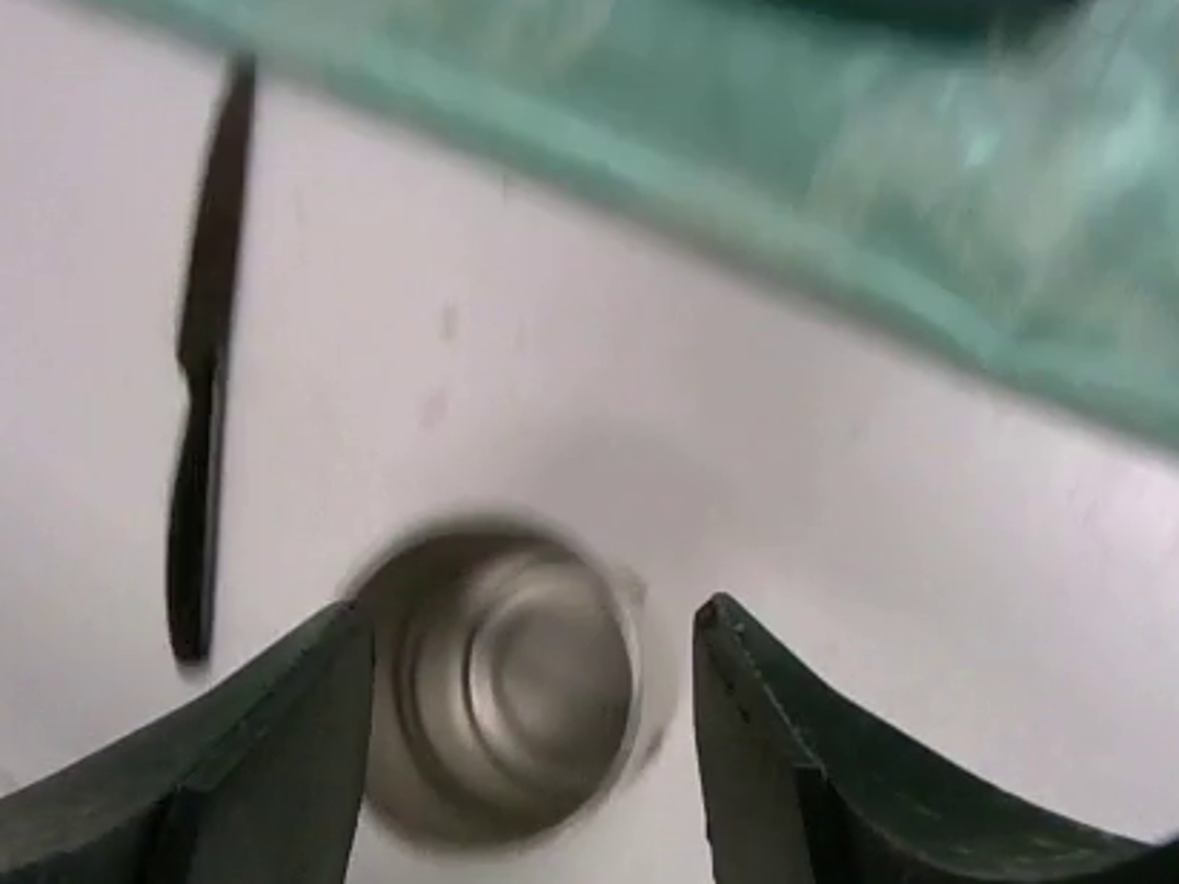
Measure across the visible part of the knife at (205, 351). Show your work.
Actual size: about 20.0 cm
Opposite edges: (181, 662), (226, 80)
Size in pixels = sqrt((226 - 181)^2 + (662 - 80)^2) = 584 px
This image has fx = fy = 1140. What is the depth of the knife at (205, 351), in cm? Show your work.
Distance = focal length * actual size / size in pixels = 1140 * 20.0 / 584 = 39.0 cm
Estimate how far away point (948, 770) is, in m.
0.086
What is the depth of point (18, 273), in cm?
40.6
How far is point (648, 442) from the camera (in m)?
0.334
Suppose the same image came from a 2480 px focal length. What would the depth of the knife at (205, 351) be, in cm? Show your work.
Distance = focal length * actual size / size in pixels = 2480 * 20.0 / 584 = 84.9 cm
